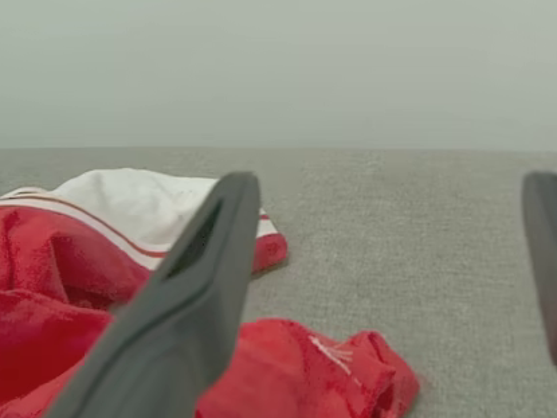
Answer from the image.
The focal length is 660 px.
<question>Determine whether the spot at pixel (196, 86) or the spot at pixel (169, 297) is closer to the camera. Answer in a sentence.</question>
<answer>Between the spot at pixel (196, 86) and the spot at pixel (169, 297), the lens is nearest to the spot at pixel (169, 297).</answer>
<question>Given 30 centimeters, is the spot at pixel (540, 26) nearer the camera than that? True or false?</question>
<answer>false</answer>
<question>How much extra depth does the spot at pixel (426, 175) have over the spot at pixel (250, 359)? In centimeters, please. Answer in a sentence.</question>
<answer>Behind the spot at pixel (250, 359), at a greater camera distance, sits the spot at pixel (426, 175), by 22.0 centimeters.</answer>
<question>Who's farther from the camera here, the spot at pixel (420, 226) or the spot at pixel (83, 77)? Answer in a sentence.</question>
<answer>For the spot at pixel (420, 226) versus the spot at pixel (83, 77), the deeper object is the spot at pixel (83, 77).</answer>
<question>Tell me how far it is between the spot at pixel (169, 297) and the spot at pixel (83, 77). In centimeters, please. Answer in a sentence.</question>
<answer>The spot at pixel (83, 77) lies at a distance from the spot at pixel (169, 297) of about 73.4 centimeters.</answer>
